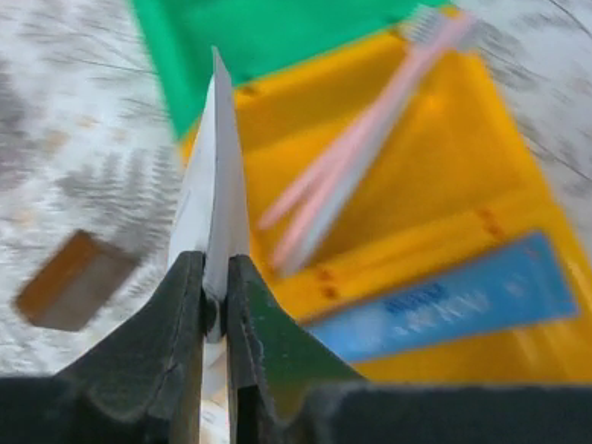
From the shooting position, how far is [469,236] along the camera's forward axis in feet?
1.13

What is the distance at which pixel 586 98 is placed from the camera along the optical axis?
0.44 meters

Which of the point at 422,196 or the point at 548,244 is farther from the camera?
the point at 422,196

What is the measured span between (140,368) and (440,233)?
0.916ft

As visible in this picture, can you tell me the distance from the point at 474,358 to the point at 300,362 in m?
0.34

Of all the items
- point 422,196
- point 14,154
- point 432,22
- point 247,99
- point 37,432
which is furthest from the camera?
point 14,154

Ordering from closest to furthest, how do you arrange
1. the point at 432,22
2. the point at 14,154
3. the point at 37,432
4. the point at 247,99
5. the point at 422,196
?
the point at 37,432 → the point at 432,22 → the point at 247,99 → the point at 422,196 → the point at 14,154

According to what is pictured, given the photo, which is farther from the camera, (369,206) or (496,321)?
(369,206)

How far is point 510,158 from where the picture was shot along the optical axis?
1.160 feet

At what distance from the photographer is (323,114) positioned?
0.43 meters

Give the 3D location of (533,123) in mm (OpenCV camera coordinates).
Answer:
(150, -63, 436)

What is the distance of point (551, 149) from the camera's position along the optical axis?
43.1 centimetres

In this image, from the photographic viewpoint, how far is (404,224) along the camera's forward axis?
0.42 m

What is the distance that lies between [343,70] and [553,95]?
0.15m

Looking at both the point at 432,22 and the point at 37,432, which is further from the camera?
the point at 432,22

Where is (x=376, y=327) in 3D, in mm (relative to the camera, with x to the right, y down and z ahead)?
(43, 57, 371)

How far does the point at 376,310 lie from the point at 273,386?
0.30 m

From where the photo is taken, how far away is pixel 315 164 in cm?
39.8

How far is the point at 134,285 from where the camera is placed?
16.96 inches

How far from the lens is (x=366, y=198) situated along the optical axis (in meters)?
0.43

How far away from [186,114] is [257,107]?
0.06 metres

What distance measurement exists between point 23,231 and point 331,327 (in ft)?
0.74

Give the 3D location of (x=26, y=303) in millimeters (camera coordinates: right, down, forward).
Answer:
(-150, 45, 353)
